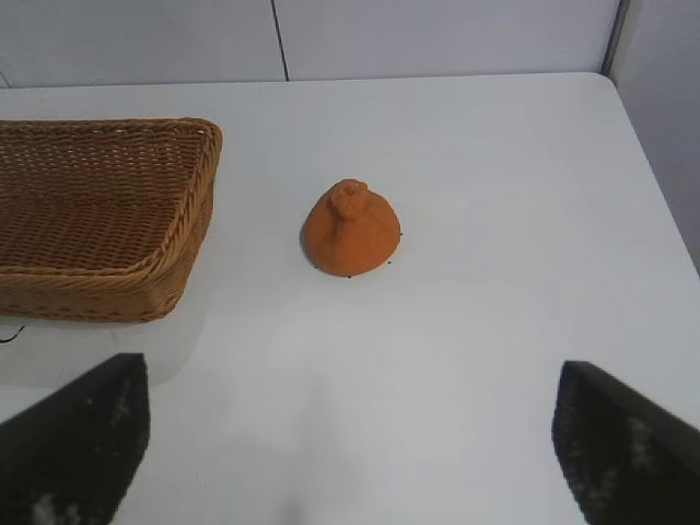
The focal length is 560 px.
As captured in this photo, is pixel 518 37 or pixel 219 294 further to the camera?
pixel 518 37

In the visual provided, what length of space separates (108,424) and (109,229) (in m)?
0.464

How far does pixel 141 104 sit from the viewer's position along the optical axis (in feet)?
2.287

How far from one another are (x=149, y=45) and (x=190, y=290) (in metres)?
0.378

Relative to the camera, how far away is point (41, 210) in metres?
0.550

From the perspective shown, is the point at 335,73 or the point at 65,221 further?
the point at 335,73

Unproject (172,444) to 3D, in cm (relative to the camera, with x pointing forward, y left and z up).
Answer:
(38.0, 12.2, -13.1)

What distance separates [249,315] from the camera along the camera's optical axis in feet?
1.490

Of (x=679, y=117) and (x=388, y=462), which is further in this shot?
(x=679, y=117)

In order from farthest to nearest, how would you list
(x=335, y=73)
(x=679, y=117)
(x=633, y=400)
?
(x=335, y=73) → (x=679, y=117) → (x=633, y=400)

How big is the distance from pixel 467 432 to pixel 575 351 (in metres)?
0.107

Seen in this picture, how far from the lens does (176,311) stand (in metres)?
0.462

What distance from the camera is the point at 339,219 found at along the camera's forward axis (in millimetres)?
463

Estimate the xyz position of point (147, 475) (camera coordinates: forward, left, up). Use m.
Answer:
(0.366, 0.134, -0.146)

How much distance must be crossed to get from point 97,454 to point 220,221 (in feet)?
1.475

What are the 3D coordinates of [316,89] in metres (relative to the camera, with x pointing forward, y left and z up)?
(0.703, 0.046, 0.202)

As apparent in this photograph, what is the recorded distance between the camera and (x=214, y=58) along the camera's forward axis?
70.4 cm

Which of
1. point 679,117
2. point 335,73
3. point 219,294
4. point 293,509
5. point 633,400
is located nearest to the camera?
point 633,400

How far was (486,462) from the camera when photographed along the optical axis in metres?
0.361

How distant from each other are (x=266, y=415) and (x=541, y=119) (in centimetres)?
44.5

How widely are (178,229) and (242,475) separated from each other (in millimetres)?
181

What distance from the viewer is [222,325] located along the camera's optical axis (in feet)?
1.471

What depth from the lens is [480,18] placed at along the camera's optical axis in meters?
0.651
